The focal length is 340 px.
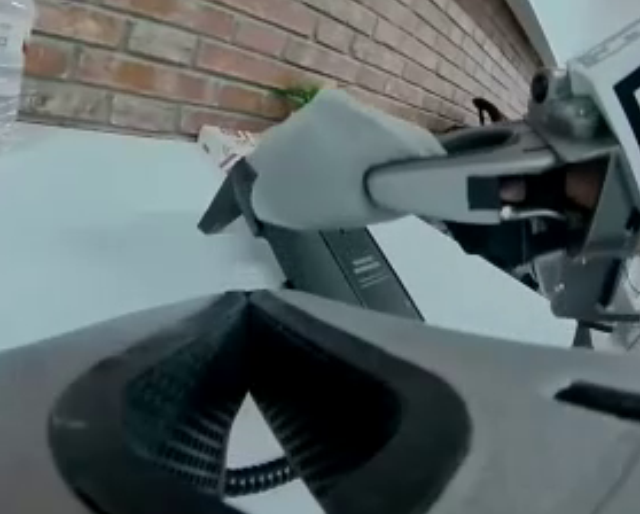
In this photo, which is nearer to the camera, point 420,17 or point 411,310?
point 411,310

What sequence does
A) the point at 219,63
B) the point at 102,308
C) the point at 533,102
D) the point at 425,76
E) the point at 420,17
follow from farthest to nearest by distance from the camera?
the point at 425,76 → the point at 420,17 → the point at 219,63 → the point at 102,308 → the point at 533,102

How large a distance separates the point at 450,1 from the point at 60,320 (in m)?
1.173

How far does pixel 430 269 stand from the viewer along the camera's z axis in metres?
0.499

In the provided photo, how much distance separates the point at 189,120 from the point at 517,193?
52.2 cm

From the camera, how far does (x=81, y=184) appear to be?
1.055 ft

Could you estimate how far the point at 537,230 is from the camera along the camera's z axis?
0.679 ft

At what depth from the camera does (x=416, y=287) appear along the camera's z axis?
0.442 meters

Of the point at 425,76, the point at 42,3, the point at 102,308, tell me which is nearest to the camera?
the point at 102,308

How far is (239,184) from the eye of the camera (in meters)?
0.291

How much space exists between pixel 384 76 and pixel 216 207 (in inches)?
27.51

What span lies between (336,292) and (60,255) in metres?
0.220

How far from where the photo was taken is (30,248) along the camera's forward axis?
0.223m

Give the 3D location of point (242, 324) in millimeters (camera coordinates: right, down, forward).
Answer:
(-23, 22, 111)

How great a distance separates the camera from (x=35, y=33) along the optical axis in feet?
0.935

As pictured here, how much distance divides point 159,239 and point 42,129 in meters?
0.272

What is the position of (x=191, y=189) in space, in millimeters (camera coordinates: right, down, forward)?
(-165, -82, 426)

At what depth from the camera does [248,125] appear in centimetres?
62.6

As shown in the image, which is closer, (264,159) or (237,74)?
(264,159)

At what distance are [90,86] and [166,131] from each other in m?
0.155

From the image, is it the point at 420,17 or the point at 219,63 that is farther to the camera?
the point at 420,17

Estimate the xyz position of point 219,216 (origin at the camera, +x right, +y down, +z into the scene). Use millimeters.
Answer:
(-99, -37, 338)

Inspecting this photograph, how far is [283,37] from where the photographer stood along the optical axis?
55.4 cm
